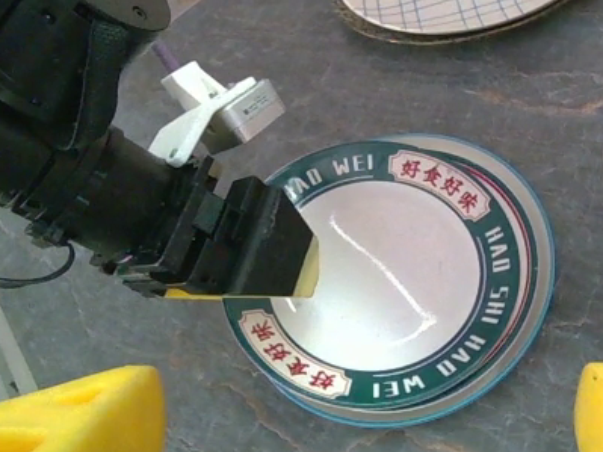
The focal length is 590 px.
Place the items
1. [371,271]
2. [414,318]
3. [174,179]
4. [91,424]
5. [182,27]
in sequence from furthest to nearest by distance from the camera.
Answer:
[182,27]
[371,271]
[414,318]
[174,179]
[91,424]

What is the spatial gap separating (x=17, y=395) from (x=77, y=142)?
28.8 cm

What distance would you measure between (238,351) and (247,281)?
5.32 inches

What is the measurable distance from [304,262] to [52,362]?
0.830 ft

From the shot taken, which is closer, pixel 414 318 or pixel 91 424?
pixel 91 424

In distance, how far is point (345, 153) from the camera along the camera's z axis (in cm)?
43.3

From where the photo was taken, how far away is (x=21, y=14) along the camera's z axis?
0.217m

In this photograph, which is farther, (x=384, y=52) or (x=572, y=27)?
(x=384, y=52)

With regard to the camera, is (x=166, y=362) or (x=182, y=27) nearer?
(x=166, y=362)

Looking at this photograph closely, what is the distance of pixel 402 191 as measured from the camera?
40.8cm

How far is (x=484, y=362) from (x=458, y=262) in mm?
69

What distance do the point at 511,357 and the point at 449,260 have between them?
76 millimetres

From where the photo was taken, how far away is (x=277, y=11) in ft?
1.987

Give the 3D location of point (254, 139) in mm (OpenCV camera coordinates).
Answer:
(-40, -75, 514)

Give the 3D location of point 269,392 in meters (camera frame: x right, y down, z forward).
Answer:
(-0.019, 0.104, 0.388)

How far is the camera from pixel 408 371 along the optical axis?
0.340 m

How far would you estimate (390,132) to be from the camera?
1.515ft

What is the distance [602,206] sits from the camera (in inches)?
14.30

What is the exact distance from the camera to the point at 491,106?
0.438 meters

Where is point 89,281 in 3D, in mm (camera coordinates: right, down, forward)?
(-167, 43, 497)

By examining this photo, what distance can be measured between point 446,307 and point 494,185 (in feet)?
0.284

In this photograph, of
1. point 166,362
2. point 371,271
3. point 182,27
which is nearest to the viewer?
point 371,271

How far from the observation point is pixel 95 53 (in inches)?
8.95
